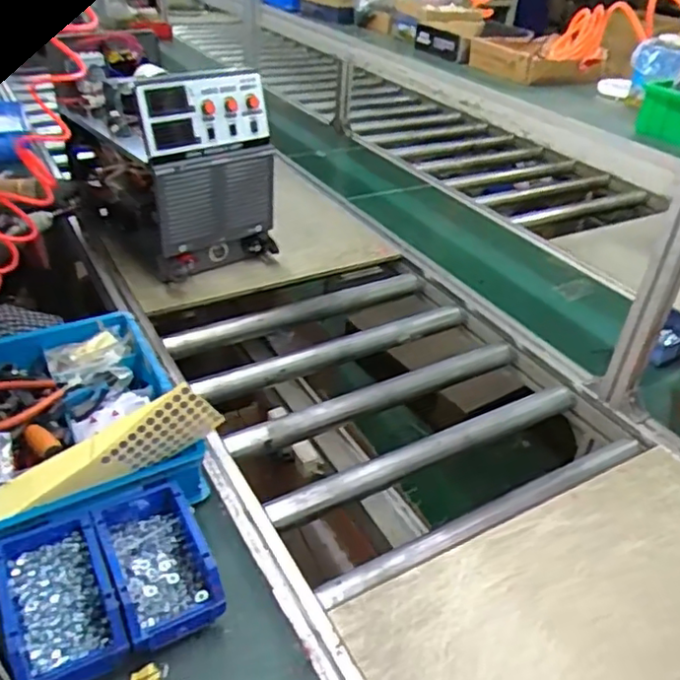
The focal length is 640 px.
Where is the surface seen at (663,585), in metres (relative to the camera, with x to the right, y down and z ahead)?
(0.399, 0.303, 0.784)

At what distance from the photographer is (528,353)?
1.210m

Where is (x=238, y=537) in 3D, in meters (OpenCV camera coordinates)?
(-0.126, 0.244, 0.787)

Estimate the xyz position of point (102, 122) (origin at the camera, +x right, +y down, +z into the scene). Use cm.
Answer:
(-45.7, -41.9, 122.7)

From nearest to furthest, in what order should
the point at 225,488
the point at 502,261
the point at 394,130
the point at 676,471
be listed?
the point at 225,488 → the point at 676,471 → the point at 502,261 → the point at 394,130

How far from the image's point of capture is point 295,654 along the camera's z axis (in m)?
0.678

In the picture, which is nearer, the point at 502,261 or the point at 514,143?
the point at 502,261

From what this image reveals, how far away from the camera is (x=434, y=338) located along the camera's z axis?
50.96 inches

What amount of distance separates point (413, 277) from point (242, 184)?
1.371ft

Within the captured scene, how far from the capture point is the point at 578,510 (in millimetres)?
875

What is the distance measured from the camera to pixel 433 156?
205.4 cm

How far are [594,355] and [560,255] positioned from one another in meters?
0.351

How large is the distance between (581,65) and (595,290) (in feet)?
1.455

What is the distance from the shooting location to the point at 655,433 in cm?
102.6

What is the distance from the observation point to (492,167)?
6.917 ft

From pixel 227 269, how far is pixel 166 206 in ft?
0.611

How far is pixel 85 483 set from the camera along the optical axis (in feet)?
2.329

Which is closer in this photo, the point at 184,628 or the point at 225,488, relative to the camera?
the point at 184,628

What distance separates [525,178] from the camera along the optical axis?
2.129 meters

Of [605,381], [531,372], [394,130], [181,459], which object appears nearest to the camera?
[181,459]

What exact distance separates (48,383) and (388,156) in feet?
4.418

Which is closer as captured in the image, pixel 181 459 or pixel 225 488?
pixel 181 459

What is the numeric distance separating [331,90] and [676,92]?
173.2 cm
